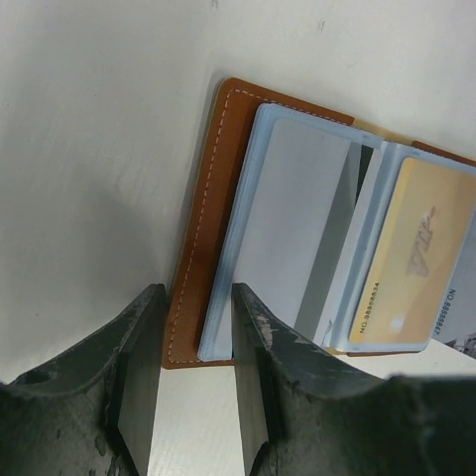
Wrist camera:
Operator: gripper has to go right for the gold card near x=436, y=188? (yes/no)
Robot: yes
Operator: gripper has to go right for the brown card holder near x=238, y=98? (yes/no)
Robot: yes
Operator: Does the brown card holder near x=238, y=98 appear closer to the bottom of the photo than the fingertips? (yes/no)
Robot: no
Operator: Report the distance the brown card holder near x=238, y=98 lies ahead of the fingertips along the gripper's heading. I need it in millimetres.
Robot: approx. 39 millimetres
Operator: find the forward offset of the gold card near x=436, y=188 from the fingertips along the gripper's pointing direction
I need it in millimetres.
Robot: approx. 52 millimetres
